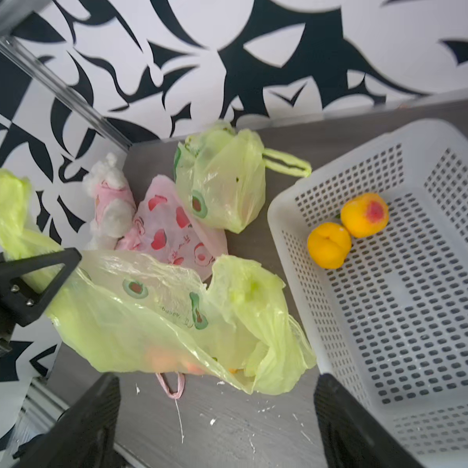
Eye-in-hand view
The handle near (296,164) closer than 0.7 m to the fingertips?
Yes

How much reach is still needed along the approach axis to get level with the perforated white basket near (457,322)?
About 0.204 m

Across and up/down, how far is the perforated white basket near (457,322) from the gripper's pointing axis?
0.309 m to the right, 0.163 m down

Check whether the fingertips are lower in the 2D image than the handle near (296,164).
Yes

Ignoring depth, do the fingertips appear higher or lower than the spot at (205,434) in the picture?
Higher

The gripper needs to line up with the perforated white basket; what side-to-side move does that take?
0.309 m to the right

